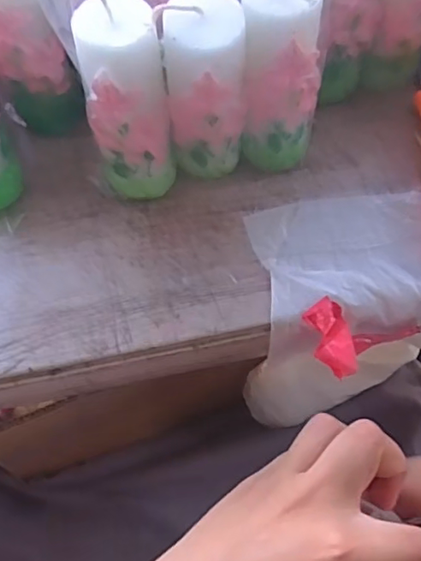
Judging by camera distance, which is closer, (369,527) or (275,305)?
(369,527)

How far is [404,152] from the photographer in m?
0.358

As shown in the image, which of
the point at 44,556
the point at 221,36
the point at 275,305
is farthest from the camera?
the point at 44,556

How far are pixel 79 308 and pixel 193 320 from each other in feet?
0.211

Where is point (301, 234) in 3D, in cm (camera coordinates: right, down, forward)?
(5.4, -2.7, 33.3)

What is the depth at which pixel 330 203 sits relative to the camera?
0.343 meters

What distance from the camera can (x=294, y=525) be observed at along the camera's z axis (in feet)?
0.768

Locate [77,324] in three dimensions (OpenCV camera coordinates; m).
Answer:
(-0.073, 0.024, 0.312)

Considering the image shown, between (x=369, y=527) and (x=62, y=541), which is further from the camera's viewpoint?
(x=62, y=541)

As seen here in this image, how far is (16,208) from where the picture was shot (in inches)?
13.36

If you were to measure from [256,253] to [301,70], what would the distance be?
0.100 meters

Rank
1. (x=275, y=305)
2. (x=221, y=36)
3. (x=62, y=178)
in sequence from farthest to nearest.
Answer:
(x=62, y=178), (x=275, y=305), (x=221, y=36)

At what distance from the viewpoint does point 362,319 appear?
32.0 cm

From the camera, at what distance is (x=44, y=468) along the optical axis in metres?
0.451

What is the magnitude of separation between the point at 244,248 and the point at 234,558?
0.167m

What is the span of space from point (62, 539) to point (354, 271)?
11.96 inches

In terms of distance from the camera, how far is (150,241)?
33.2 cm

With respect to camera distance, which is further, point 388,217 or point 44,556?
point 44,556

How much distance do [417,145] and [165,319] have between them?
193 mm

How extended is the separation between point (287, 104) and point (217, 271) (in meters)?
0.097

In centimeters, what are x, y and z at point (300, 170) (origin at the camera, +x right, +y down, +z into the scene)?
(5.6, -6.8, 35.5)

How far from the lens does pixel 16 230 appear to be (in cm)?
33.4

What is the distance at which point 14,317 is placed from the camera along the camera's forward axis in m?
0.313
